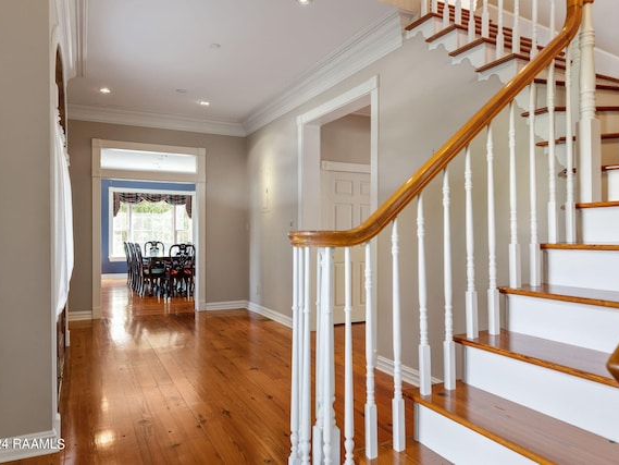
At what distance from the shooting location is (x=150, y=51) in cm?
398

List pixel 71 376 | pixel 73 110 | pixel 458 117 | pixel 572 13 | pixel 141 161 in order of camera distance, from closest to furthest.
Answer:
pixel 572 13 → pixel 458 117 → pixel 71 376 → pixel 73 110 → pixel 141 161

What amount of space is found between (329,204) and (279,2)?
2622 millimetres

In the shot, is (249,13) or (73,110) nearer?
(249,13)

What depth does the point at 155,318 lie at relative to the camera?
5924 mm

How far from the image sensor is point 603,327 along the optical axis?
1.62 m

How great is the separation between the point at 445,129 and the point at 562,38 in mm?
965

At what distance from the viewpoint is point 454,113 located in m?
2.91

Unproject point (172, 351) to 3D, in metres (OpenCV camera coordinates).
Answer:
(-1.34, 1.16, 4.16)

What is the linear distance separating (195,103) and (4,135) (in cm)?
353

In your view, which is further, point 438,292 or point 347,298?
point 438,292

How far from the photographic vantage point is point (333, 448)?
1.71 m

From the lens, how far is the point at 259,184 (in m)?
6.17

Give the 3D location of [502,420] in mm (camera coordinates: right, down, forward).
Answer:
(692, 675, 1510)

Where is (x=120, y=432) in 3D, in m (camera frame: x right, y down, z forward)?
(-1.09, 1.15, 2.46)

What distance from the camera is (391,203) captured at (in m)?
1.75

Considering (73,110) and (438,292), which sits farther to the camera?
(73,110)

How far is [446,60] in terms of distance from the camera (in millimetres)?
2980

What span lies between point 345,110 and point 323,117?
0.32 meters

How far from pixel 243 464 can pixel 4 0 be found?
105 inches

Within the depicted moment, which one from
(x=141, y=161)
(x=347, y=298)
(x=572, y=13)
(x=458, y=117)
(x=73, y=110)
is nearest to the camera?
(x=347, y=298)

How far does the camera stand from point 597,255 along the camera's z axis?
6.16 ft

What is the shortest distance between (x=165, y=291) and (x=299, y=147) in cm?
491
